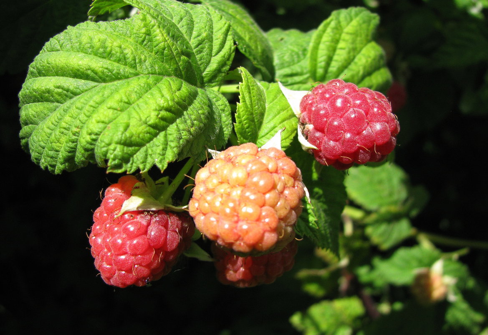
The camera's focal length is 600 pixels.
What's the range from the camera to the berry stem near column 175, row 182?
92 millimeters
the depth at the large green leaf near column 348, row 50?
114 millimeters
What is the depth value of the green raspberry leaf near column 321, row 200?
103 millimeters
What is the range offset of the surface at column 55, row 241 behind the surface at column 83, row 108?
61 millimeters
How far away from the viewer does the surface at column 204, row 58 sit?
97 millimeters
